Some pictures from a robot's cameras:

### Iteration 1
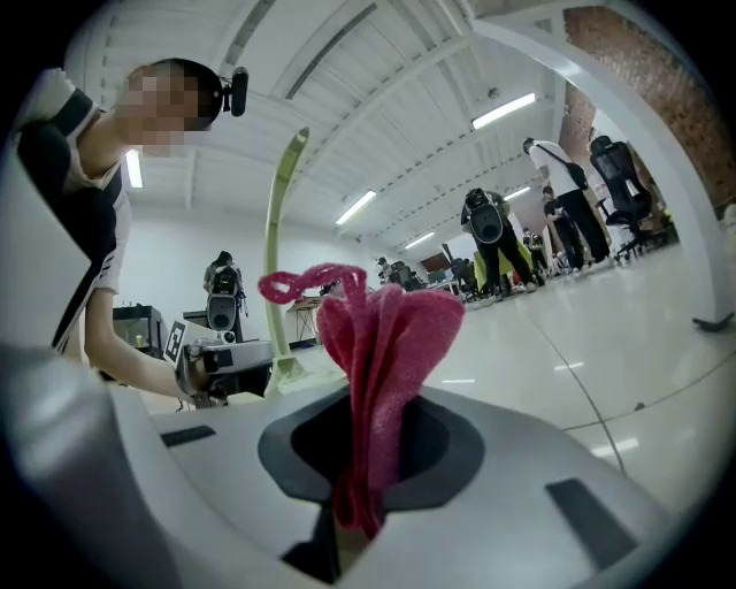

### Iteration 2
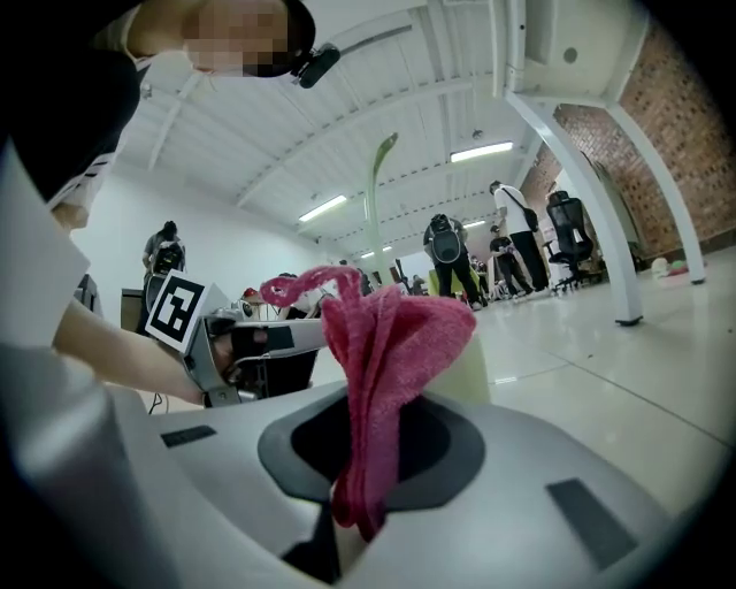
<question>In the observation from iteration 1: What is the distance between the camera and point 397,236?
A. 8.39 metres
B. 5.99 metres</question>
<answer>B</answer>
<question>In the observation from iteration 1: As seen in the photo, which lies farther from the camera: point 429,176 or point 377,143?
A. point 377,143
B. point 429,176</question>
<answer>B</answer>
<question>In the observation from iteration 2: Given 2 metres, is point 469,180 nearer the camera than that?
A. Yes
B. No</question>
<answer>B</answer>
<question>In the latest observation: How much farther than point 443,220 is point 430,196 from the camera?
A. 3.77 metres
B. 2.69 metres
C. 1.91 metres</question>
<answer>C</answer>
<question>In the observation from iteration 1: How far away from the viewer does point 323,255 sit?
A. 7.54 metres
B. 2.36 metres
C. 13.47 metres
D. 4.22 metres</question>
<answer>D</answer>
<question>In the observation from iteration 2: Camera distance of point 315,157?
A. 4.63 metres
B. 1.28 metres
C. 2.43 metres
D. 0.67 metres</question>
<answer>C</answer>
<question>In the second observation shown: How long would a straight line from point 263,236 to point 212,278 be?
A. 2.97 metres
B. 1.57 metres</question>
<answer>B</answer>
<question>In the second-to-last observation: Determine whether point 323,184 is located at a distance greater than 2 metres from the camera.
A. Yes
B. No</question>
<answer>A</answer>
